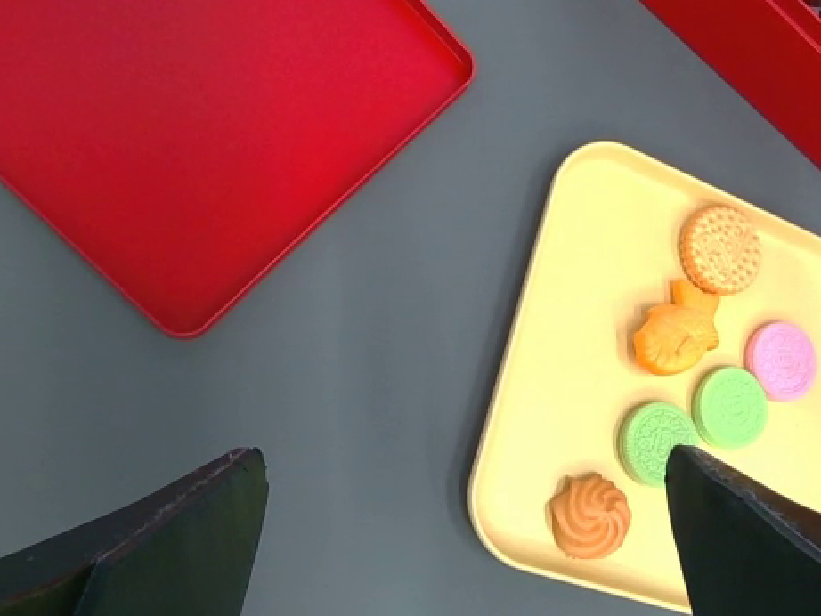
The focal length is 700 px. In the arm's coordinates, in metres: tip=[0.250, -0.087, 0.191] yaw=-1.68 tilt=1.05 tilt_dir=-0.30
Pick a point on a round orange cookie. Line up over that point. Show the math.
Round orange cookie: pixel (722, 253)
Where the gripper would land: (347, 473)
Gap right in the picture ≈ 0.196 m
Gap up in the picture ≈ 0.116 m
Picture right, in the arm's axes = (cos(yaw), sin(yaw)) = (cos(-1.68), sin(-1.68)) = (-0.109, -0.994)
Picture up, in the arm's axes = (-sin(yaw), cos(yaw)) = (0.994, -0.109)
Move = gap right × picture right + gap up × picture up = 0.196 × (-0.109, -0.994) + 0.116 × (0.994, -0.109) = (0.094, -0.207) m
New position = tip + move = (0.250, -0.087) + (0.094, -0.207) = (0.344, -0.294) m
Distance to move = √(0.094² + (-0.207)²) = 0.227 m
Lined up to begin with (within 0.02 m)? 0.227 ≥ 0.02, so no
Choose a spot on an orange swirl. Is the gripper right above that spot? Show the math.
Orange swirl: pixel (590, 517)
Where the gripper would land: (347, 473)
Gap right in the picture ≈ 0.116 m
Gap up in the picture ≈ -0.021 m
Picture right, in the arm's axes = (cos(yaw), sin(yaw)) = (cos(-1.68), sin(-1.68)) = (-0.109, -0.994)
Picture up, in the arm's axes = (-sin(yaw), cos(yaw)) = (0.994, -0.109)
Move = gap right × picture right + gap up × picture up = 0.116 × (-0.109, -0.994) + (-0.021) × (0.994, -0.109) = (-0.034, -0.113) m
New position = tip + move = (0.250, -0.087) + (-0.034, -0.113) = (0.216, -0.200) m
Distance to move = √((-0.034)² + (-0.113)²) = 0.118 m
Lined up (within 0.02 m)? 0.118 ≥ 0.02, so no
